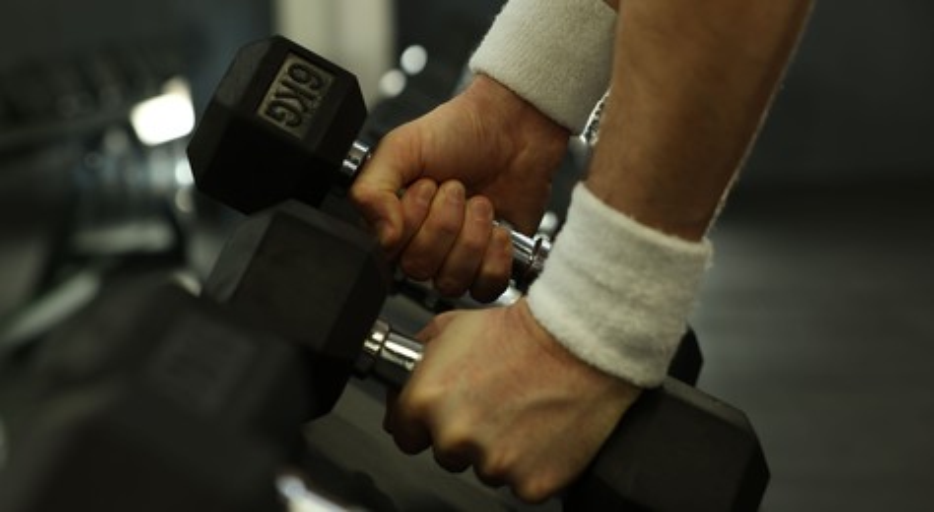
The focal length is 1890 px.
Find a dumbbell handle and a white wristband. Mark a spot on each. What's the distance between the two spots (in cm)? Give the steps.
Dumbbell handle: pixel (521, 243), depth ≈ 99.6 cm
White wristband: pixel (617, 290), depth ≈ 82.9 cm
Gap in the image plane ≈ 4.3 cm
Depth gap = 99.6 - 82.9 = 16.7 cm
Total distance = sqrt(gap in the image plane^2 + depth gap^2) = sqrt(4.3^2 + 16.7^2) = 17.2 cm
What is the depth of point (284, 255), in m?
0.826
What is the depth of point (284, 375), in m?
0.667
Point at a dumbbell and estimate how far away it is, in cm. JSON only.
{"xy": [310, 148], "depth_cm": 93.3}
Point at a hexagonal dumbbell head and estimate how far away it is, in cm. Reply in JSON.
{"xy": [306, 286], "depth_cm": 82.4}
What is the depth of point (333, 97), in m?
0.954
